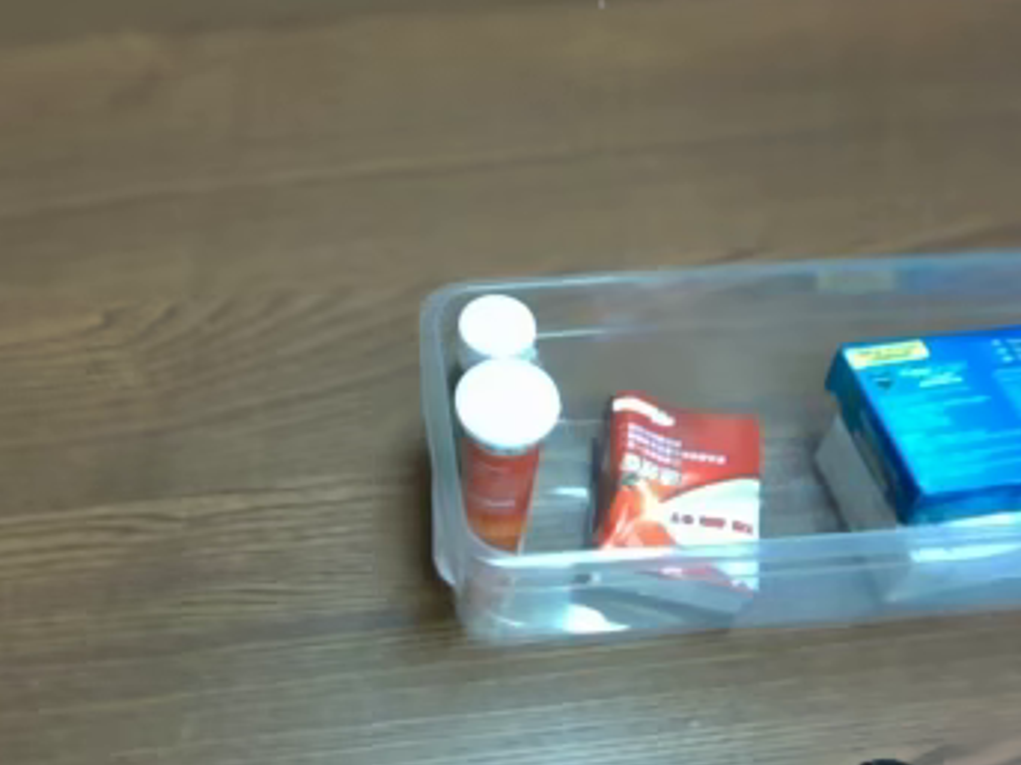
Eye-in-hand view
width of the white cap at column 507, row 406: 3.3 centimeters
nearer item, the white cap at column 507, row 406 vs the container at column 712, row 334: the white cap
